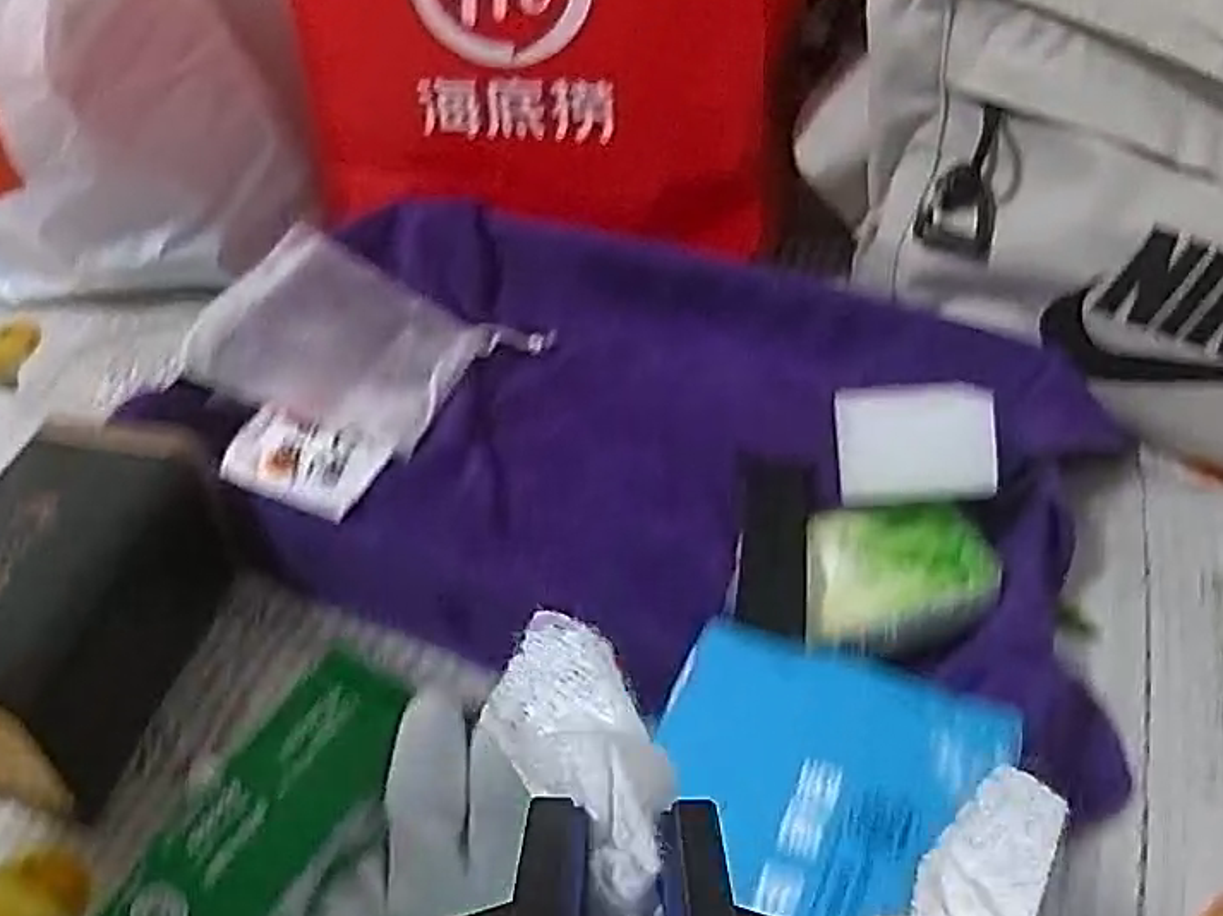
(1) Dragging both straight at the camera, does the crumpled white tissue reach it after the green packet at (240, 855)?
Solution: no
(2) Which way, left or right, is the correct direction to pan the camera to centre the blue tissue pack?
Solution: right
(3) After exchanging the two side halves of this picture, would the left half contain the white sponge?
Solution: yes
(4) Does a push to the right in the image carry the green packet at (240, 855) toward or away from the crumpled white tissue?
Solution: toward
